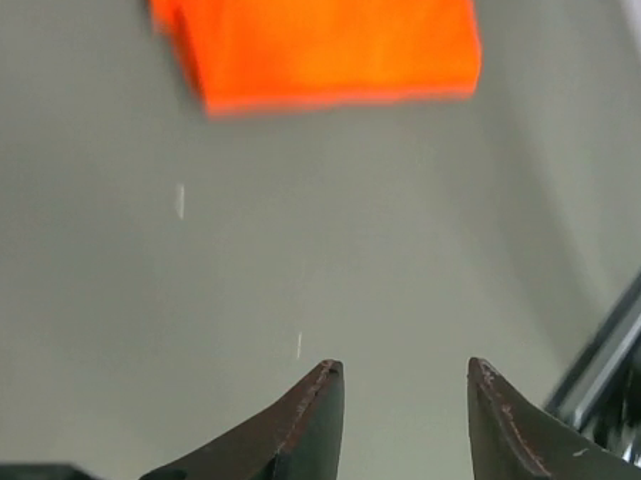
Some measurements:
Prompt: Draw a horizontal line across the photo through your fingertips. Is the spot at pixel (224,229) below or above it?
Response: above

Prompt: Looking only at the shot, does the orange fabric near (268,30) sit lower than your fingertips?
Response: no

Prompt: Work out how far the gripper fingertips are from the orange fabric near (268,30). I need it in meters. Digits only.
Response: 0.233

